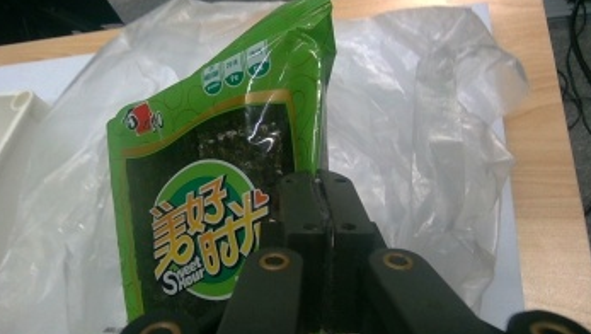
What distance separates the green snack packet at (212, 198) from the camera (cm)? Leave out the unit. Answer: 13.4
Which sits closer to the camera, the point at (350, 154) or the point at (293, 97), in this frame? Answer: point at (293, 97)
